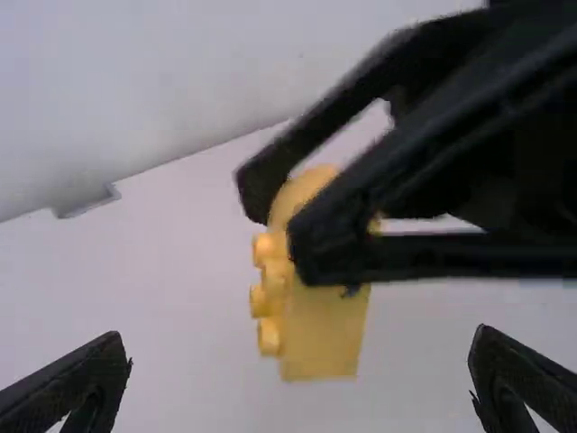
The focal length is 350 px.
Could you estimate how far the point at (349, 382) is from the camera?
0.279 m
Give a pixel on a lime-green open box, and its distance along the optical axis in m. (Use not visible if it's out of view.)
not visible
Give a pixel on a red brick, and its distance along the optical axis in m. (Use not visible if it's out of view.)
not visible
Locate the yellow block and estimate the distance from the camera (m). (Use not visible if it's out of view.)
(324, 319), 0.089 m
